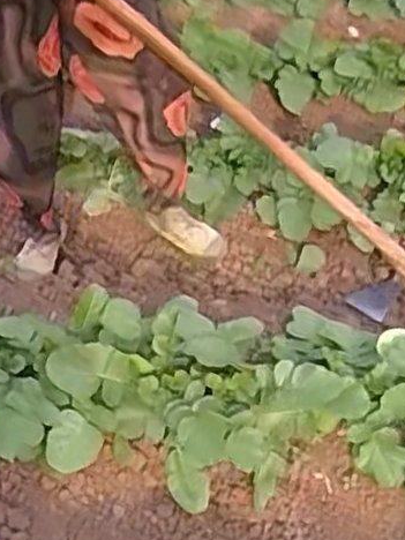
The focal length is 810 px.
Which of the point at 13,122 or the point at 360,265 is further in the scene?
the point at 360,265

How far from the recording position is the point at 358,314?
176.8 cm

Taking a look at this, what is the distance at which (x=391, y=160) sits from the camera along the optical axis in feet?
6.279

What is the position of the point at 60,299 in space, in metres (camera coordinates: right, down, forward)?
(-0.311, 0.066, 1.772)

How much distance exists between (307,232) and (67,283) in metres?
0.575

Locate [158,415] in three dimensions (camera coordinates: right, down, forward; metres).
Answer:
(-0.079, 0.264, 1.440)

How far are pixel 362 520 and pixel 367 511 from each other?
1.9 cm

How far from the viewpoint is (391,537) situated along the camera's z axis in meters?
1.384

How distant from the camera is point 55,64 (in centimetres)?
147.2

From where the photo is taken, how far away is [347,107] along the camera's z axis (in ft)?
7.843

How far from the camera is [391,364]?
144.2 cm

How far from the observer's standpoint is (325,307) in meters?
1.792

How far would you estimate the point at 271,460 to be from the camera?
56.46 inches

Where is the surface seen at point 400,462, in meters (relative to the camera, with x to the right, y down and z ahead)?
(0.350, 0.338, 1.393)

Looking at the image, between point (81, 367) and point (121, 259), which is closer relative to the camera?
point (81, 367)

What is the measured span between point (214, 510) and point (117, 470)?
19.7 cm

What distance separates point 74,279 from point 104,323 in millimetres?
314

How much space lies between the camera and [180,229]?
1.879m

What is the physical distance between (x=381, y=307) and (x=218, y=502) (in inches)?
25.07

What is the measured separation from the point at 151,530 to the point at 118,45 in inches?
34.80

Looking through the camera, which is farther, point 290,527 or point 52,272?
point 52,272
